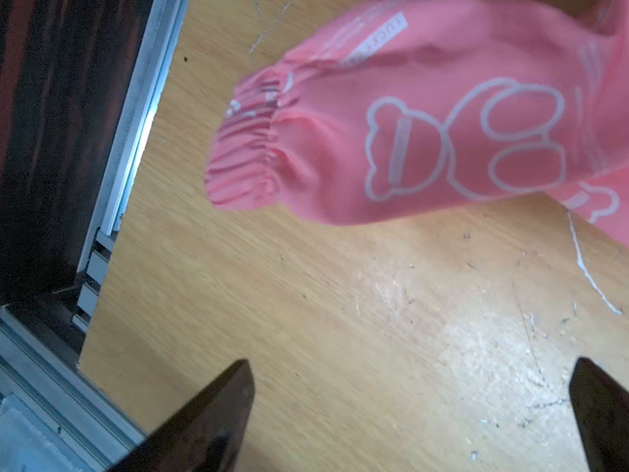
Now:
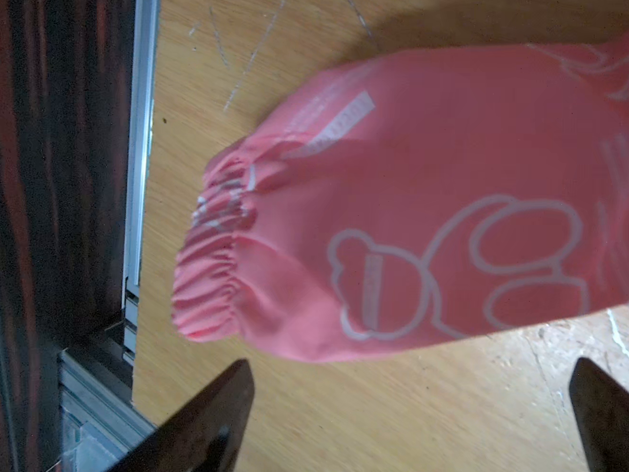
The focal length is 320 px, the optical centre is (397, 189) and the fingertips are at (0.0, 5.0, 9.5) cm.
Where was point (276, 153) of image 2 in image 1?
[313, 64]
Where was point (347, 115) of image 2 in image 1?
[383, 32]
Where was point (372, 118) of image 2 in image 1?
[403, 34]
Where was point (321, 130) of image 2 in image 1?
[357, 45]
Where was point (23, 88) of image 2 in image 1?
[41, 14]
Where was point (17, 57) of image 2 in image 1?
out of view
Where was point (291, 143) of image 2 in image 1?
[326, 60]
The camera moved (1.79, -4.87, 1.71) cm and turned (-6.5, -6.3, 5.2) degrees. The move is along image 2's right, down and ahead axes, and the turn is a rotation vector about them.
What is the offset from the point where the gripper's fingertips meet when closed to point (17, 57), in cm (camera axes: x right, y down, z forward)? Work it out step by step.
Match in image 1: out of view, so can't triangulate
Depth by eye ≈ 18.4 cm
Right of the camera ≈ -21.9 cm
Down from the camera ≈ -7.1 cm
From the fingertips = (right, down, depth) − fingertips = (-21.9, -7.1, 18.4) − (0.0, 5.0, 9.5) = (-21.9, -12.1, 8.9) cm
If I closed now, would that point be between the fingertips? no
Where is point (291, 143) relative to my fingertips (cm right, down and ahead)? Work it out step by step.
Match in image 1: (326, 60)
Lens distortion: small
With the camera's turn undone = (326, 60) rotated by (6.5, 6.3, -5.2) degrees = (346, 25)
Parallax in y = 25 − 143 = -118 px
Pixels from centre = 25 − 189 = -164 px
Depth = (focal length × move down − pixels from centre × move ahead) ÷ parallax = (320 × (-4.87) − (-164) × 1.71) ÷ (-118) = (-1558.4 − (-280.44)) ÷ (-118) = -1277.96 ÷ (-118) = 10.8 cm
Right of the camera = (x − centre x) × depth ÷ focal length = (291 − 397) × 10.8 ÷ 320 = -3.6 cm
Down from the camera = (y − centre y) × depth ÷ focal length = (143 − 189) × 10.8 ÷ 320 = -1.6 cm
From the fingertips = (right, down, depth) − fingertips = (-3.6, -1.6, 10.8) − (0.0, 5.0, 9.5) = (-3.6, -6.6, 1.3) cm
If I closed now, would that point be between the fingertips? no
